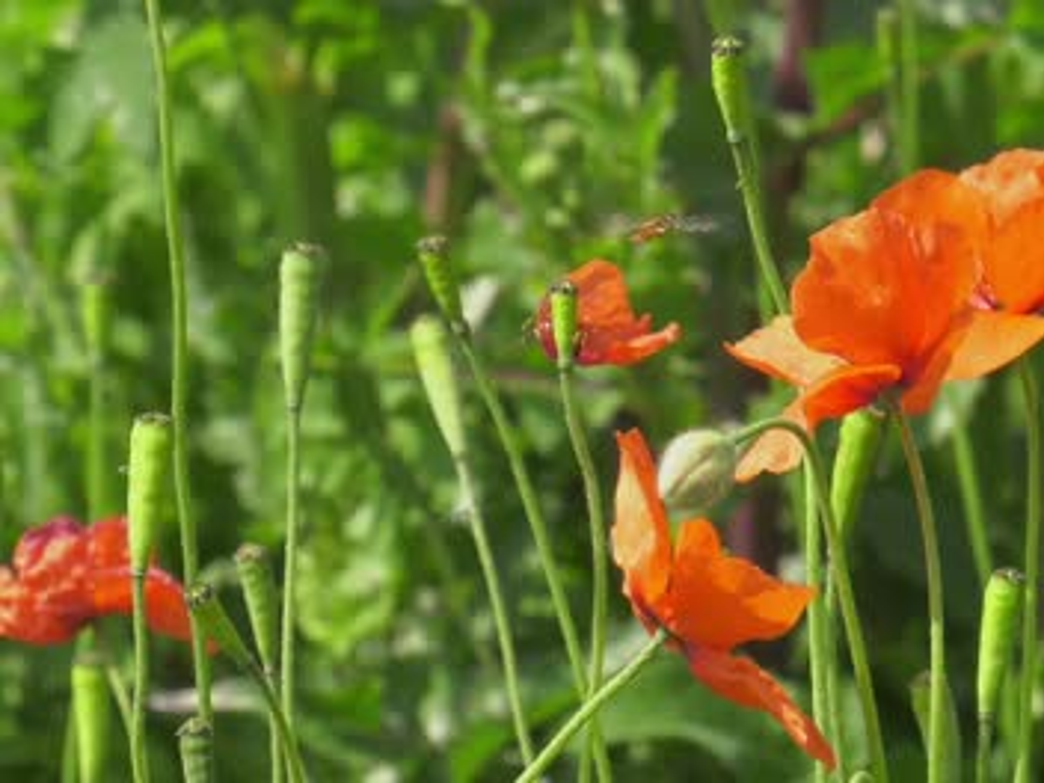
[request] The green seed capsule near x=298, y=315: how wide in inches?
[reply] About 0.2 inches
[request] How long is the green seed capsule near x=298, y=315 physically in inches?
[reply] About 0.8 inches
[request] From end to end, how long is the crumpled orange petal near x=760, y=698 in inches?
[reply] About 0.9 inches
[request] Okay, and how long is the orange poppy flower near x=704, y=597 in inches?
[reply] About 1.8 inches
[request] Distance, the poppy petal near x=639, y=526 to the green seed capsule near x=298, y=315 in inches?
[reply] About 2.4 inches
